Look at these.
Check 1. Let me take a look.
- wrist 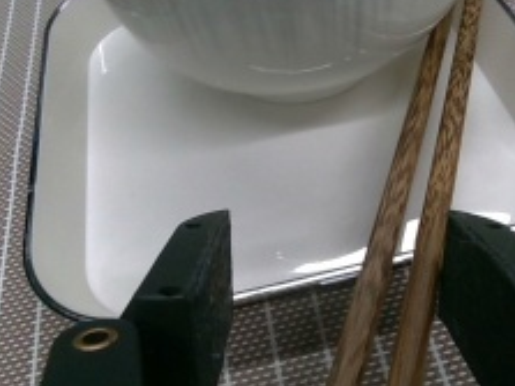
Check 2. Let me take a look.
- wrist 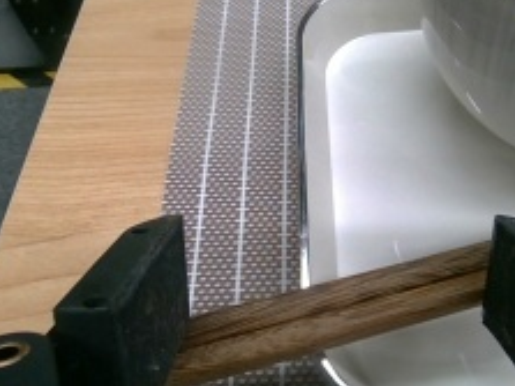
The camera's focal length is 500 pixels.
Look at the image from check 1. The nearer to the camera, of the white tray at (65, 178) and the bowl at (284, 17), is the bowl.
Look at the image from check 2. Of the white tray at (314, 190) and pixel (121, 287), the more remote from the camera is the white tray at (314, 190).
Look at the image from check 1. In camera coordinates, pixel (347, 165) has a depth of 15 cm.
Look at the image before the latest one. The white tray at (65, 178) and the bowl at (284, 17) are 9 cm apart.
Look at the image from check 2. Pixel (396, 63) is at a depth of 18 cm.
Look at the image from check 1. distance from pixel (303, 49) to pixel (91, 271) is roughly 8 cm
